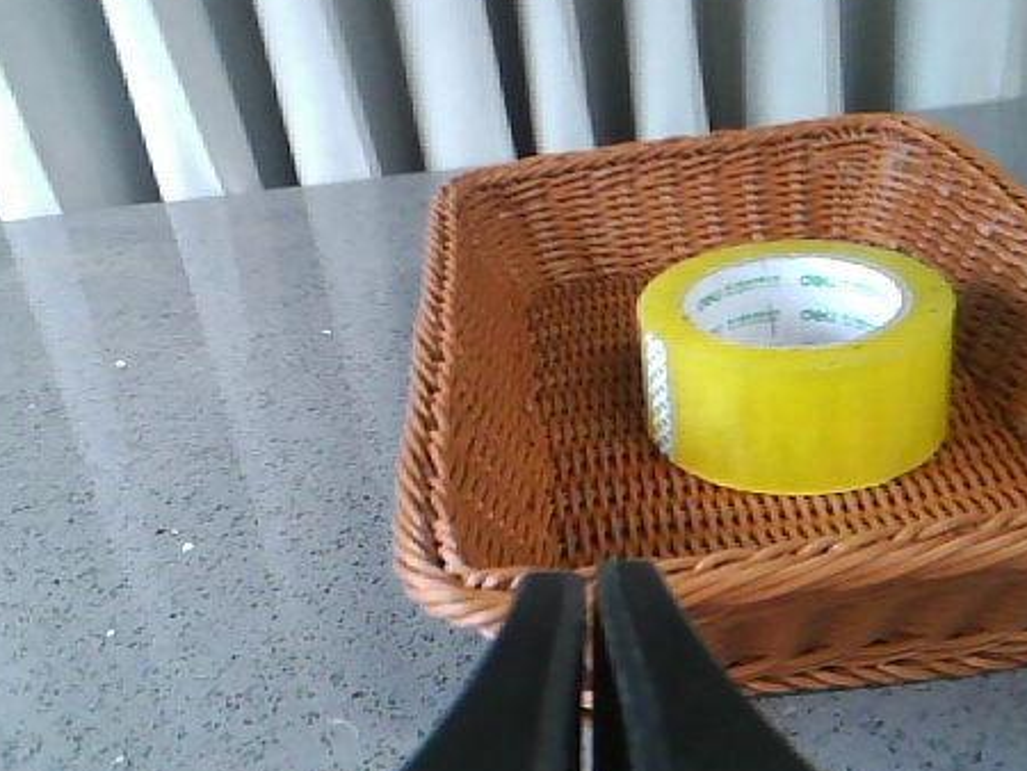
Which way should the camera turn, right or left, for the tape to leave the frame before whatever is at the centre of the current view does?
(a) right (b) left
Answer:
b
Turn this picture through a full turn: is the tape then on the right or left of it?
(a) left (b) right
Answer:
b
